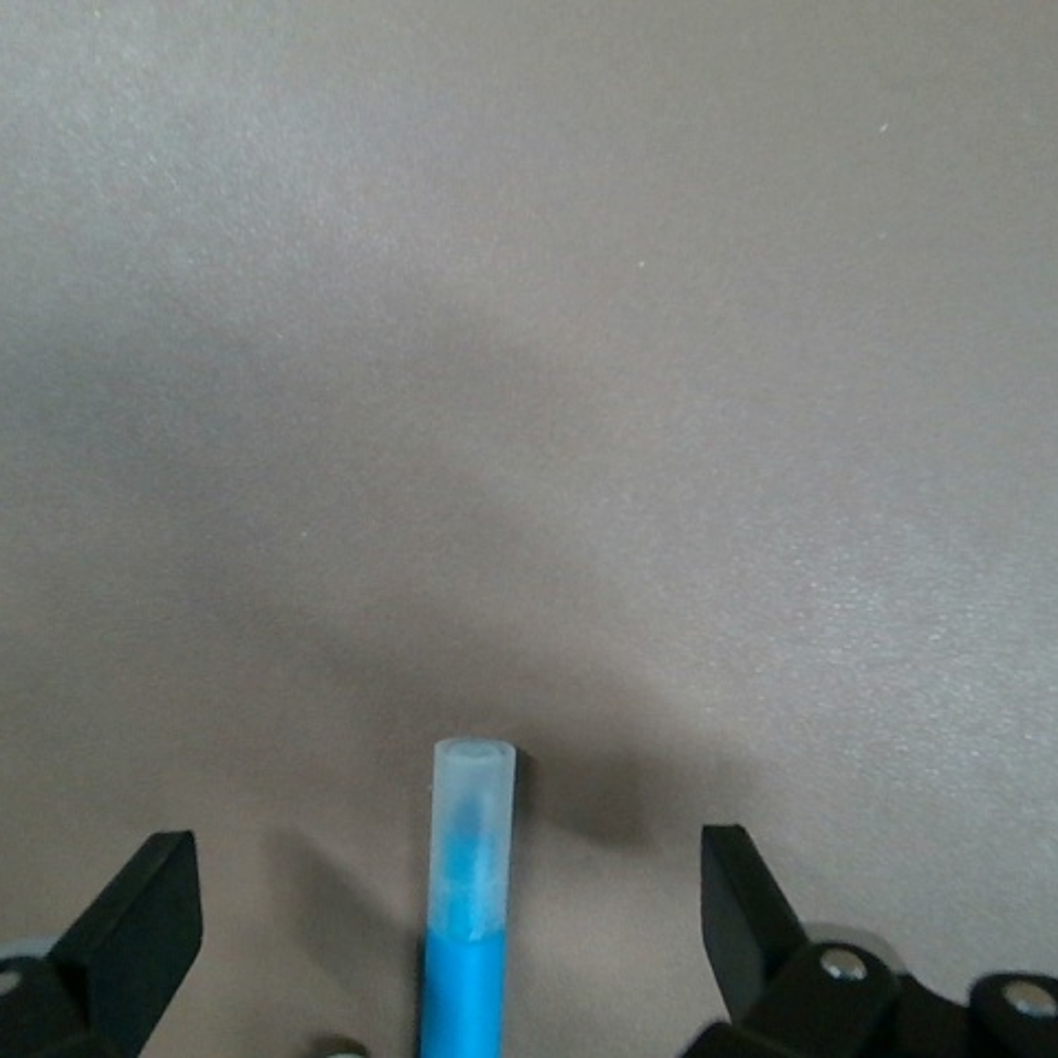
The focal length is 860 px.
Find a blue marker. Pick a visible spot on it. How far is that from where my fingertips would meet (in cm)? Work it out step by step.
Where the fingertips would meet: pixel (451, 843), depth ≈ 16.4 cm
Blue marker: pixel (470, 843), depth ≈ 15.9 cm
Ahead = object depth - fingertip depth = 15.9 - 16.4 = -0.5 cm
Right of the fingertips ≈ 0.4 cm
Down from the fingertips ≈ -0.2 cm
Distance = sqrt(ahead^2 + right^2 + down^2) = sqrt((-0.5)^2 + 0.4^2 + (-0.2)^2) = 0.7 cm
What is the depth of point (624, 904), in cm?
16.6
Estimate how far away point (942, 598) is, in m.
0.160
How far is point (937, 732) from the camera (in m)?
0.161
